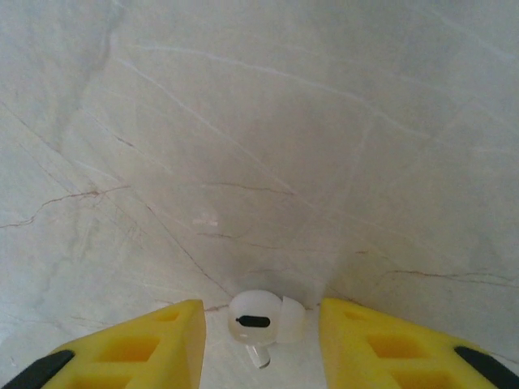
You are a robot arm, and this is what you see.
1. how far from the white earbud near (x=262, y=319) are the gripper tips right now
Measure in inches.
0.3
